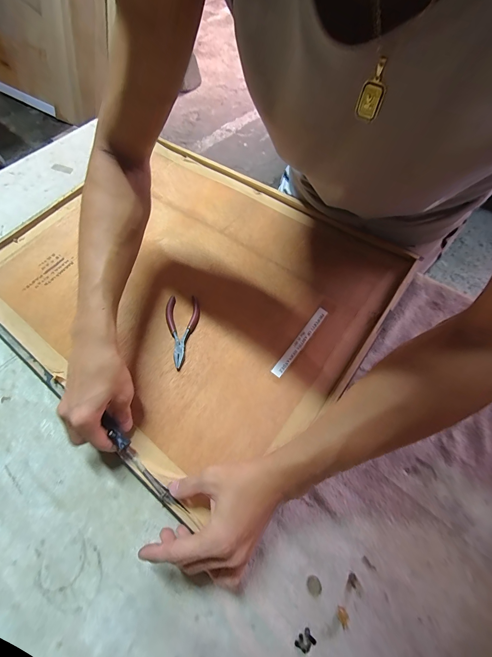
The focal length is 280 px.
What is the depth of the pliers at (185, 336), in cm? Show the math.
Edge pixels: (175, 298), (174, 363)
Actual size across the line of sight ≈ 9.5 cm
Apparent size = √((175 - 174)² + (363 - 298)²) = 65 px
Distance = focal length × actual size / apparent size = 280 × 9.5 / 65 = 40.9 cm
